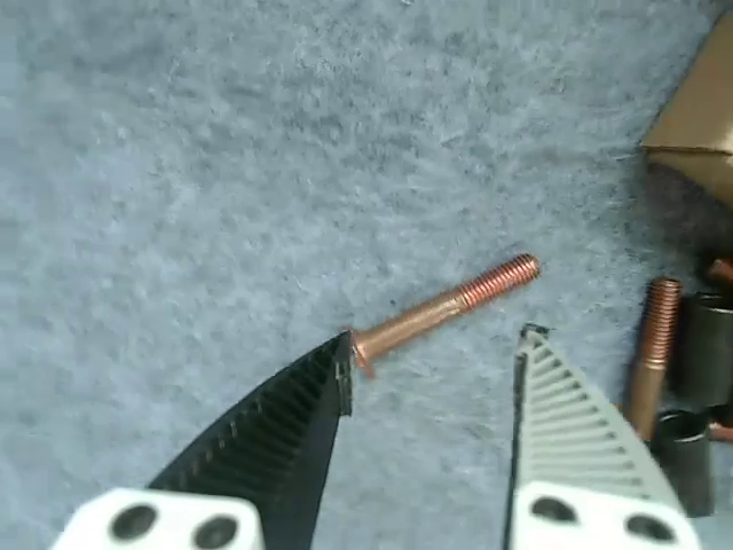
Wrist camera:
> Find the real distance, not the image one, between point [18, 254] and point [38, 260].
0.7 cm
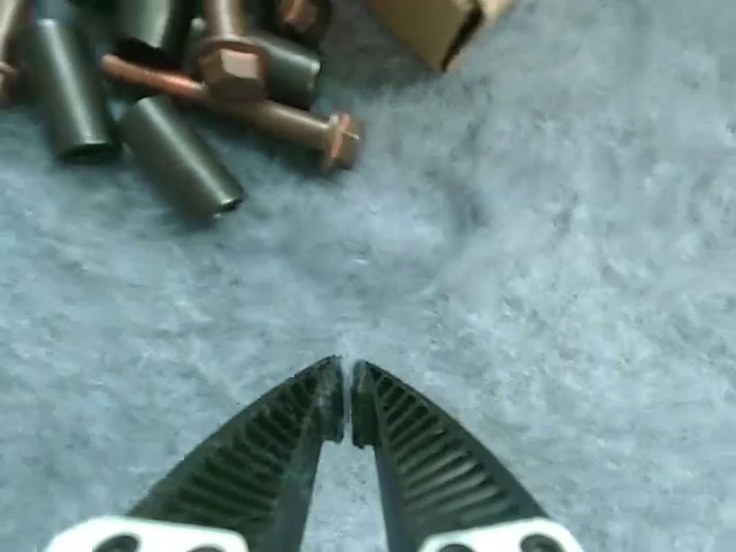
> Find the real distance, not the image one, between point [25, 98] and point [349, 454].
13.6 cm
